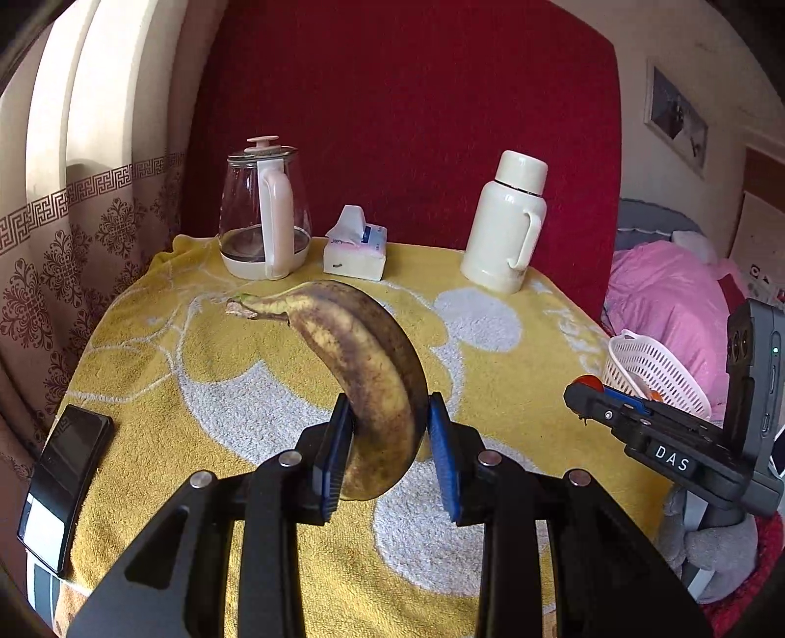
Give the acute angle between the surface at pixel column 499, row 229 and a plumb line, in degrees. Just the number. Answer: 1
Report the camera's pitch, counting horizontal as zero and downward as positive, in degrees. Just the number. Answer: 34
